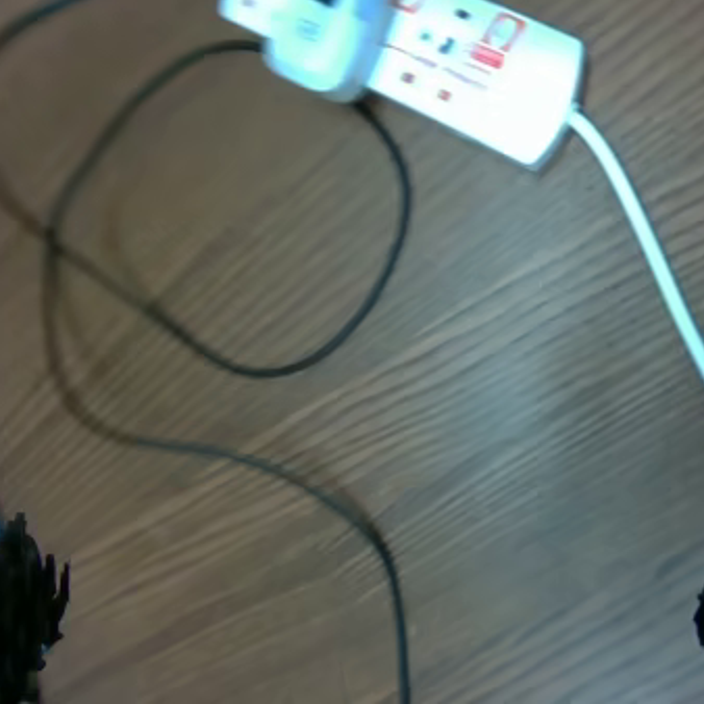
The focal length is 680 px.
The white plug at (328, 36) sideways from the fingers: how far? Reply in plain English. Roughly 3.6 cm left for the white plug at (328, 36).
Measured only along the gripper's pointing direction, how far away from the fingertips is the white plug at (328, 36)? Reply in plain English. 28.4 cm in the pointing direction.
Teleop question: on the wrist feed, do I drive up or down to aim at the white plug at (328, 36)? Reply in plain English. Up from the camera's view.
